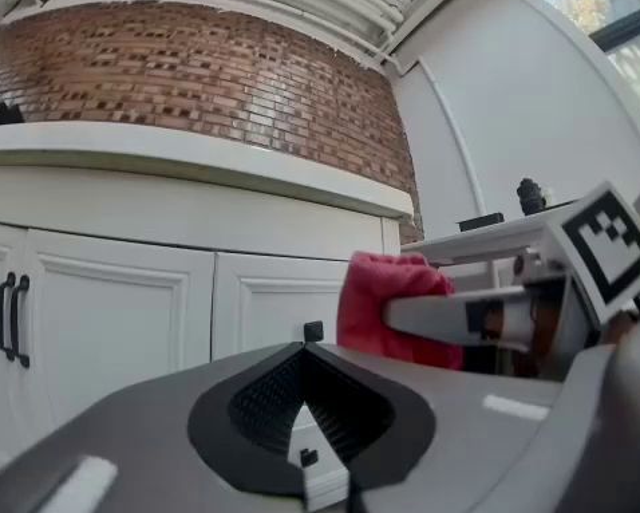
the point at (204, 208) vs the point at (392, 126), which is further away -> point at (392, 126)
Estimate the distance that separates the point at (181, 200) and the point at (339, 63). Measure in meters. Digits only. -> 1.654
Assess if the point at (221, 101) is at a larger distance from the camera than the point at (339, 63). -> no
More than 0.45 m between the camera and the point at (139, 239)? -> no
